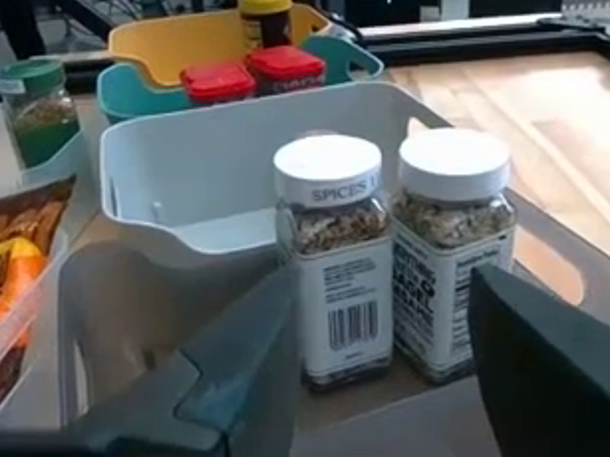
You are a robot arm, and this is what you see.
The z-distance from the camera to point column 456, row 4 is 360 cm.
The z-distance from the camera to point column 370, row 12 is 224 cm.
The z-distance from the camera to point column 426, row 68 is 73 cm.
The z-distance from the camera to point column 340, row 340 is 29 cm.
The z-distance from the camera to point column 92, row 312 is 29 cm.
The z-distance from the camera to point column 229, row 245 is 43 cm.
